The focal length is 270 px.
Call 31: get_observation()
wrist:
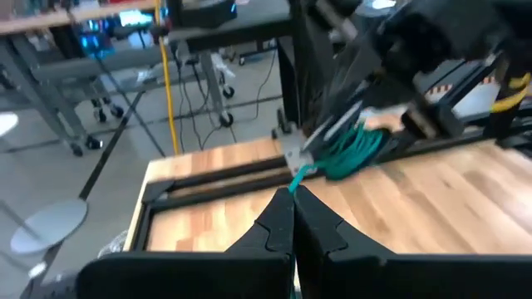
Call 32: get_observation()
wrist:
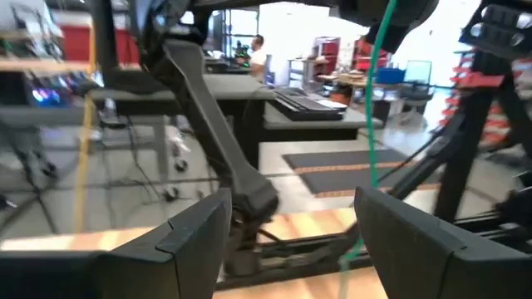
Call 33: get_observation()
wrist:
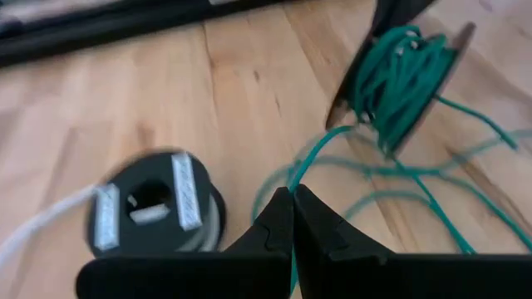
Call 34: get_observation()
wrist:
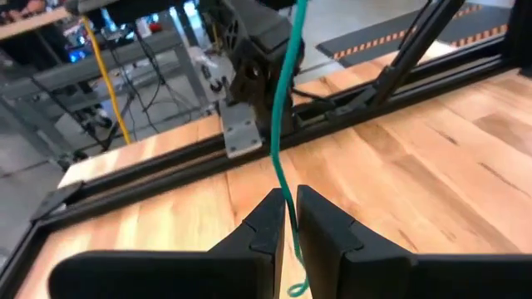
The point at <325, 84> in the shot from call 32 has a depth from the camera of 4754 mm.
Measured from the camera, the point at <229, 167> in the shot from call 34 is 380 mm away.
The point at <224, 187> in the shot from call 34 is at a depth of 359 mm.
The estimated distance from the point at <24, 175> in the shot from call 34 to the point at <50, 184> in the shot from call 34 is 481 mm.
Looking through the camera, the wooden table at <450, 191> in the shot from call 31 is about 469 mm away.
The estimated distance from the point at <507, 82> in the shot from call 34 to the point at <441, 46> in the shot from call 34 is 156 mm.
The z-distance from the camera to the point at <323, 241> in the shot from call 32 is 485 mm.
